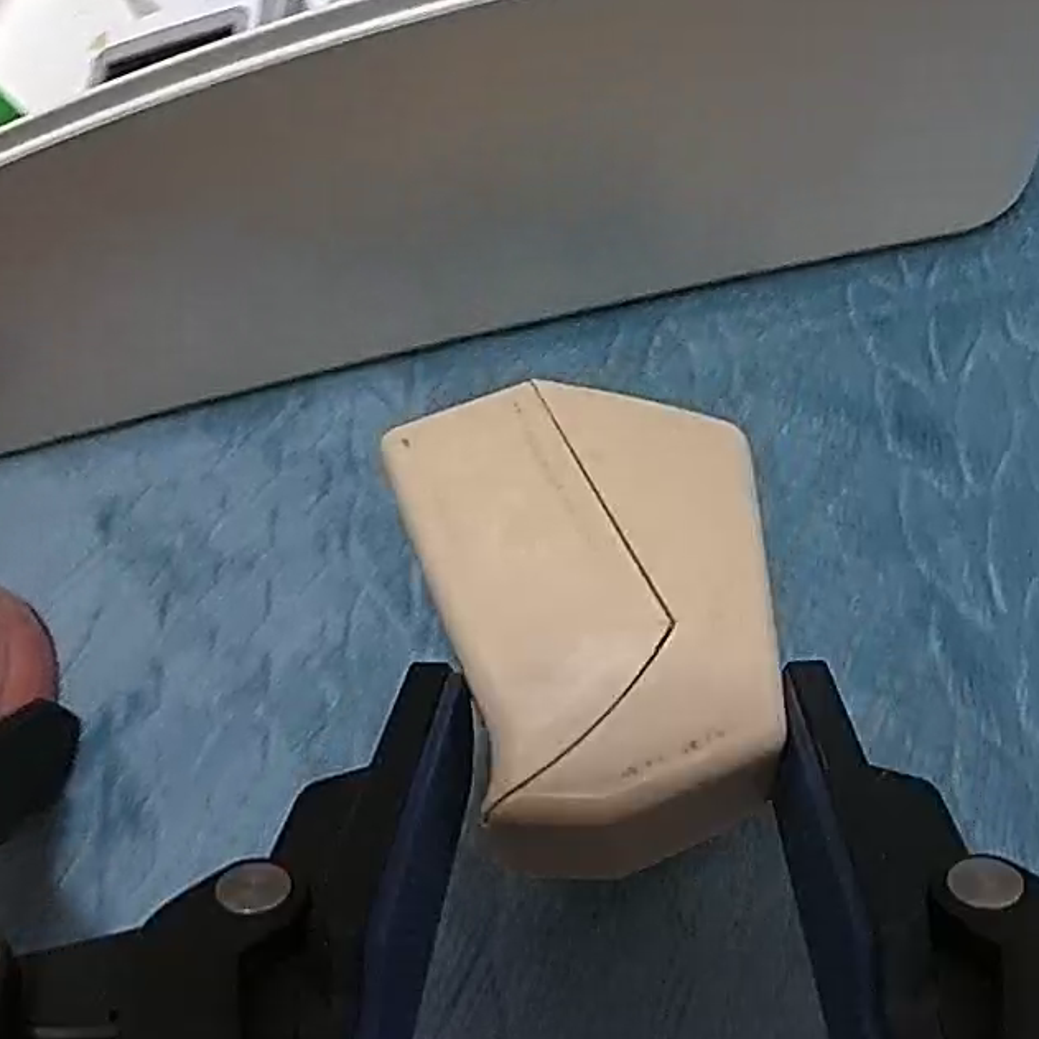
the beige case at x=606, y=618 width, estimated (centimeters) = 4
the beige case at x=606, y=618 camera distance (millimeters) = 110
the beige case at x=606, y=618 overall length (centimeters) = 6
